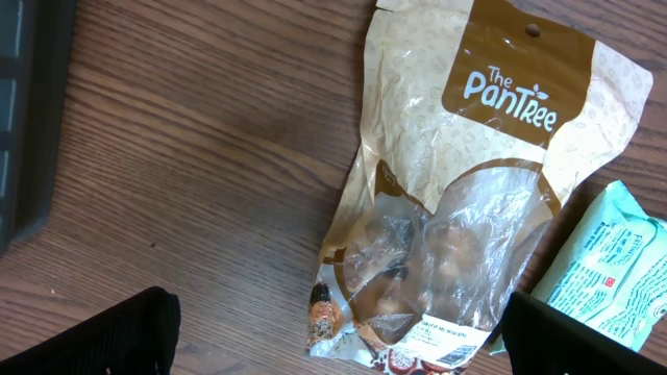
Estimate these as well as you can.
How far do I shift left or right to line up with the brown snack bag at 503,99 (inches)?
3.2 in right.

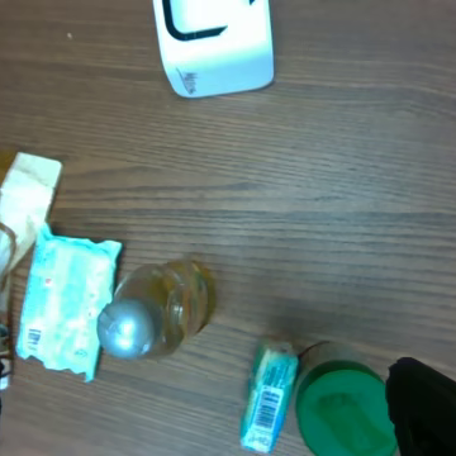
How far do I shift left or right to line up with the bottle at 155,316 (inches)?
1.1 in left.

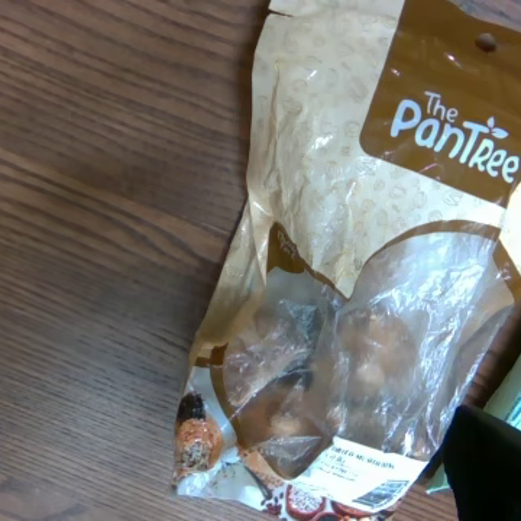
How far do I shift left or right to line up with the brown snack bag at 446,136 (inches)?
3.2 in right.

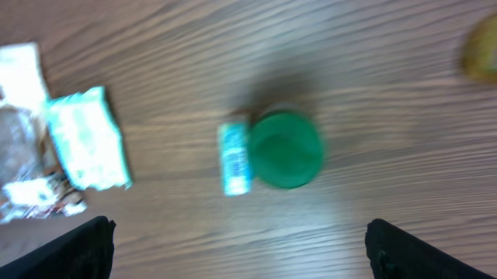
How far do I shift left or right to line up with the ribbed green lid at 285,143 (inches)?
1.2 in right.

